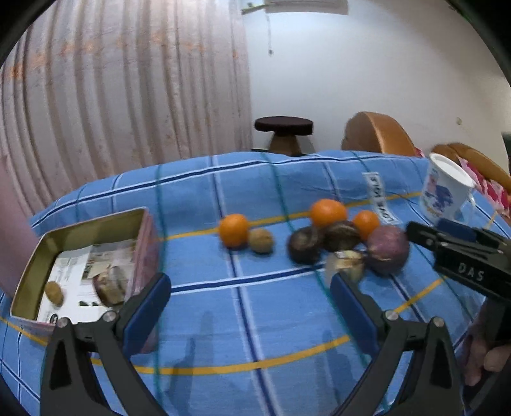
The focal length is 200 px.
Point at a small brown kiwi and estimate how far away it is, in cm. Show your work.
Location: (261, 240)
Edge pixels: (247, 241), (274, 241)
Size in the image = 274 − 247 = 27 px
Physical size ≈ 2.7 cm
Depth = focal length × physical size ÷ size in the image = 200 × 2.7 ÷ 27 = 20.0 cm
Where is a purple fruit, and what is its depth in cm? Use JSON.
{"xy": [386, 250], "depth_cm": 14.6}
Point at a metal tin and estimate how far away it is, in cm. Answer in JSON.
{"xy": [95, 224], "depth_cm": 19.5}
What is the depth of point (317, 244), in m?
0.181
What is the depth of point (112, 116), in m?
0.757
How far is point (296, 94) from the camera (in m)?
1.916
